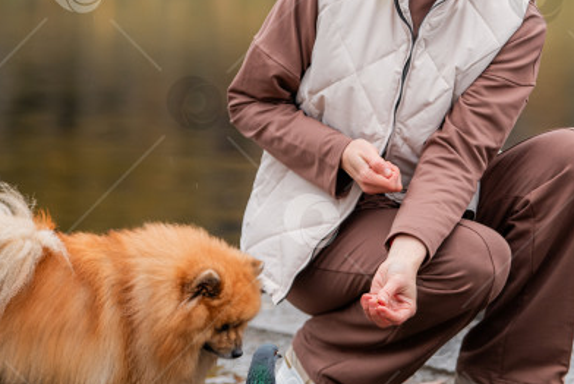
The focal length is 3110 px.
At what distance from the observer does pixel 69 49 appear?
2871cm

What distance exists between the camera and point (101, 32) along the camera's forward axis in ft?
101

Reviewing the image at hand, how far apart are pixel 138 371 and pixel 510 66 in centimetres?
130

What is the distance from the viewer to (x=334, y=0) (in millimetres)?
8194

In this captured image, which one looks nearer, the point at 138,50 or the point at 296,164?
the point at 296,164

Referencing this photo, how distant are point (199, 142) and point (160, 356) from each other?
40.2ft

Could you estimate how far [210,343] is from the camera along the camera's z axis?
319 inches

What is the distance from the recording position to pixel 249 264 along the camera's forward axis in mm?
8069

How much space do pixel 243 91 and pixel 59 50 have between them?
66.4 feet

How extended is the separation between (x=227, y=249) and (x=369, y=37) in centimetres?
67

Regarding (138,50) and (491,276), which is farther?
(138,50)

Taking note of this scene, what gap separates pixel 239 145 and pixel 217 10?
41.4 feet

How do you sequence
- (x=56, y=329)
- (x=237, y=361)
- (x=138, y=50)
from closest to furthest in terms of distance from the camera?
(x=56, y=329), (x=237, y=361), (x=138, y=50)

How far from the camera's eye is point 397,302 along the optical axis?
7.64 metres

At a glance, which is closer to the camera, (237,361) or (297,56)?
(297,56)

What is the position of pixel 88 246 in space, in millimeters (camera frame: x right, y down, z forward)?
(-520, 144, 8191)

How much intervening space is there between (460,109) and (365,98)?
253 millimetres

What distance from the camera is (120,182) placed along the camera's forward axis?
1709cm

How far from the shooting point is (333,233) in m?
8.18

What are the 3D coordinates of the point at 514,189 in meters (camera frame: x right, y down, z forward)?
(0.62, -0.01, 8.46)

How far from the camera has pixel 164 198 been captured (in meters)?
16.3

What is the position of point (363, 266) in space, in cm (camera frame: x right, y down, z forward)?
(20, 19, 810)

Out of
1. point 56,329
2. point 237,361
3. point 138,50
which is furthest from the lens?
point 138,50
